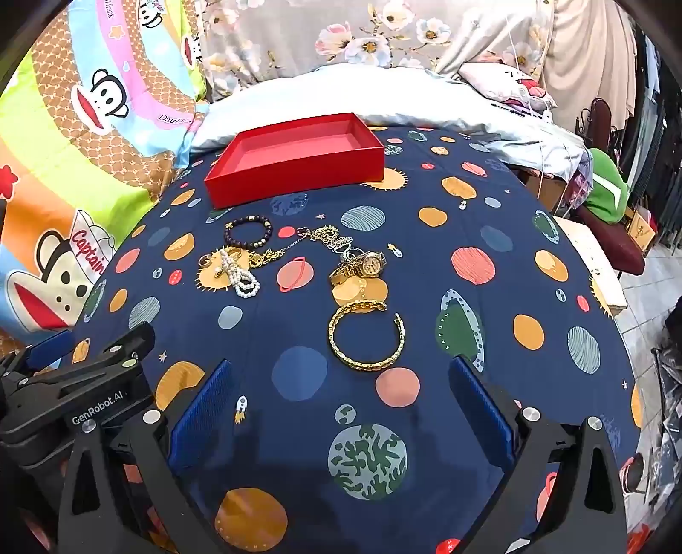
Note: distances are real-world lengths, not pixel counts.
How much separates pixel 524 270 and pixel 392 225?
0.500 ft

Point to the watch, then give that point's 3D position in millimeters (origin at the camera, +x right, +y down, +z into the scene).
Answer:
(367,264), at (22, -19, 230)

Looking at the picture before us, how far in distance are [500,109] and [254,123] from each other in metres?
0.819

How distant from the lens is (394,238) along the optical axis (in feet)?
0.872

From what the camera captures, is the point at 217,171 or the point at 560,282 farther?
the point at 217,171

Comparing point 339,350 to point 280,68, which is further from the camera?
point 280,68

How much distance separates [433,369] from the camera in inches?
6.93

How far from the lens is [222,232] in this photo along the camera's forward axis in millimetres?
300

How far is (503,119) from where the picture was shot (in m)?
0.534

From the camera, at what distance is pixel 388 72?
2.991 feet

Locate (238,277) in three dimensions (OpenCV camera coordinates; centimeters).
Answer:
(-9.8, -0.9, 23.6)

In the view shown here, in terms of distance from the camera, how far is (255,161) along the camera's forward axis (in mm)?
433

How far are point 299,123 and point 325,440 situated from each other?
54.2 cm

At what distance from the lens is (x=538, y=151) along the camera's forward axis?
49.0cm

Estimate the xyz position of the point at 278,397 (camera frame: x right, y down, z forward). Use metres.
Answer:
(-0.045, 0.078, 0.172)

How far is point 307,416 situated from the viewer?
0.533ft

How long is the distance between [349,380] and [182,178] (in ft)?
1.757
